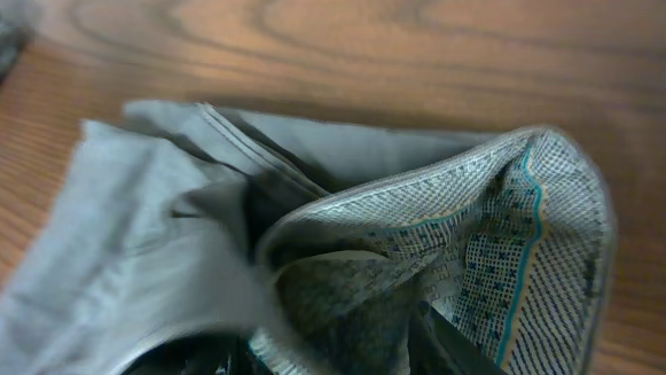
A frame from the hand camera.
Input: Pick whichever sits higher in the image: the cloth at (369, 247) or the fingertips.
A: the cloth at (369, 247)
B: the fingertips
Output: A
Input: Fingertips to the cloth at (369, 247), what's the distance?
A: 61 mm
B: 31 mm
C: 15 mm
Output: A
